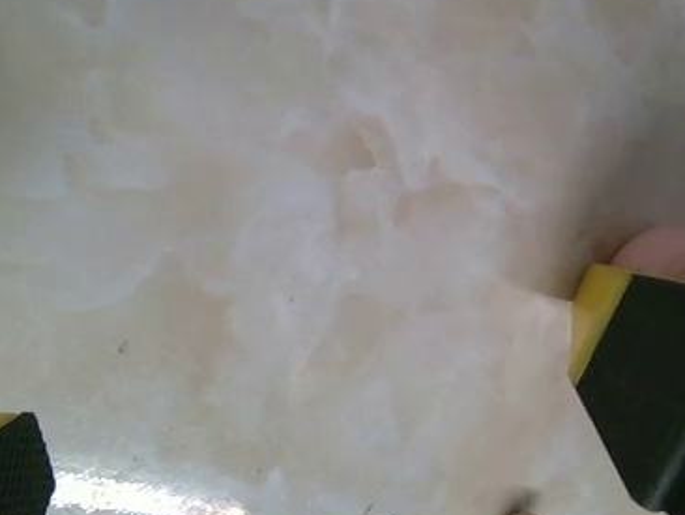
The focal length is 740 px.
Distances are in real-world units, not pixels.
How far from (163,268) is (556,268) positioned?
0.388 ft

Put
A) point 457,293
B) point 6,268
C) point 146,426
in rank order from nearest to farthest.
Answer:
point 6,268 → point 146,426 → point 457,293

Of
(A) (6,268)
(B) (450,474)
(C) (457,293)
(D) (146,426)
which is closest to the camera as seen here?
(A) (6,268)

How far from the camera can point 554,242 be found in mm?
216

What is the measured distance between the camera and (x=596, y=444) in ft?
0.84

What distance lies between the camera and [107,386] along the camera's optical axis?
0.16 m

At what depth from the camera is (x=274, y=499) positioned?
196 mm

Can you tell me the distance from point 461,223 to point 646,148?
0.07 meters

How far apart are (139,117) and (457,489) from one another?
14.8 centimetres

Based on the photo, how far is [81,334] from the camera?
0.516 ft

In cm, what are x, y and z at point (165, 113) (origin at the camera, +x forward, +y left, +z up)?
(15.0, 3.6, 2.9)

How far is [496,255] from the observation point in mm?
206

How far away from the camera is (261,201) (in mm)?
166

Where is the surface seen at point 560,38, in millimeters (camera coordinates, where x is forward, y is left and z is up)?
(192, -59, 60)

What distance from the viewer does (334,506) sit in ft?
0.68

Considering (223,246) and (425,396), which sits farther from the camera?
(425,396)

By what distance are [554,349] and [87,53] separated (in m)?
0.16

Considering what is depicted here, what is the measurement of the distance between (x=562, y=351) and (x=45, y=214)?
15.9 centimetres

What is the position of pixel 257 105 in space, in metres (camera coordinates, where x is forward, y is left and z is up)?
(0.159, 0.018, 0.033)

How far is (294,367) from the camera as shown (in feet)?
0.61

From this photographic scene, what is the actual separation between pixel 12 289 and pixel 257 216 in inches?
2.00

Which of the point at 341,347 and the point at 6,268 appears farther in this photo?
the point at 341,347

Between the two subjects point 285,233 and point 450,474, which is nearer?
point 285,233
